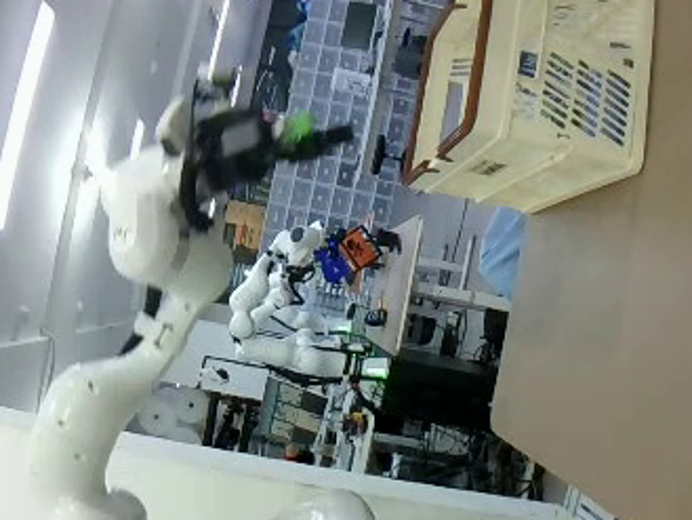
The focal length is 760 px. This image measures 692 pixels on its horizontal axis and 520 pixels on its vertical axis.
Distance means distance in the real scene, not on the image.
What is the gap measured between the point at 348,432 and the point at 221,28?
400.6 centimetres

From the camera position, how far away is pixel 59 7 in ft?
10.766

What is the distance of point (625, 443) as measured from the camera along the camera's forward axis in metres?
0.683

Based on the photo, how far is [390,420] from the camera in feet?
9.997

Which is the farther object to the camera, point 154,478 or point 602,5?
point 154,478

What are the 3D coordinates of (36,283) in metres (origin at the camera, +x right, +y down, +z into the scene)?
(-1.551, 0.087, 3.625)

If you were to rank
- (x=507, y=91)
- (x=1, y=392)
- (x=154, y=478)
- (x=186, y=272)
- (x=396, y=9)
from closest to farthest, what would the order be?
1. (x=507, y=91)
2. (x=186, y=272)
3. (x=154, y=478)
4. (x=1, y=392)
5. (x=396, y=9)

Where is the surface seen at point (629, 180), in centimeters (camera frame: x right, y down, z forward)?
(31.2, -9.4, 80.4)

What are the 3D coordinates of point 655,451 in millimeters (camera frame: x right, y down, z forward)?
(274, 163, 620)

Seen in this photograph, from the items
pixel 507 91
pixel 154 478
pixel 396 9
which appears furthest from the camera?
pixel 396 9

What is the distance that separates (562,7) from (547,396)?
46.7 centimetres

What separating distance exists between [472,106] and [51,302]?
11.761ft

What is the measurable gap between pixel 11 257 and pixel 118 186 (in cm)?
268.1

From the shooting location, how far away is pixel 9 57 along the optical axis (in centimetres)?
285.5

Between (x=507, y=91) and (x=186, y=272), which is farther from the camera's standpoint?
(x=186, y=272)

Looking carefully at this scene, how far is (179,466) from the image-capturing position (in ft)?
5.854

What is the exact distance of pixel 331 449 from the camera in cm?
324.5

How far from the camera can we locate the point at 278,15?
6386 mm

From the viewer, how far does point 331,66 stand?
6236mm

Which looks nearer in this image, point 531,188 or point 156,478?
point 531,188

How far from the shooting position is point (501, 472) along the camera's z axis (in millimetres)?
3313

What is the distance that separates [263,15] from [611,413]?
20.245 feet

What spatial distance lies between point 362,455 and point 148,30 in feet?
9.972
